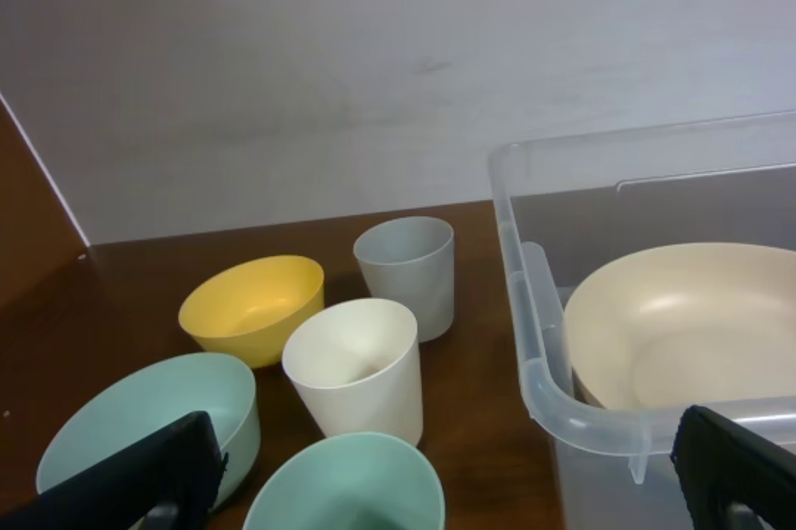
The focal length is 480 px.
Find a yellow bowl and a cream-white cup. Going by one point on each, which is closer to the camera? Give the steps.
Yellow bowl: pixel (242, 311), depth: about 44.4 cm
Cream-white cup: pixel (351, 351), depth: about 30.9 cm
Compare the depths: 30.9 < 44.4
Closer: cream-white cup
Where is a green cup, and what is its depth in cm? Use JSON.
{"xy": [357, 483], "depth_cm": 21.4}
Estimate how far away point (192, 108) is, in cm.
57.2
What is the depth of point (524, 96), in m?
0.560
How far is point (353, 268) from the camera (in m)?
0.508
